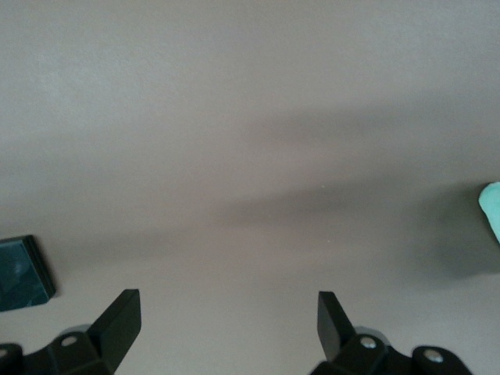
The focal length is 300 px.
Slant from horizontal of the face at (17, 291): 1°
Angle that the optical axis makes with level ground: 73°
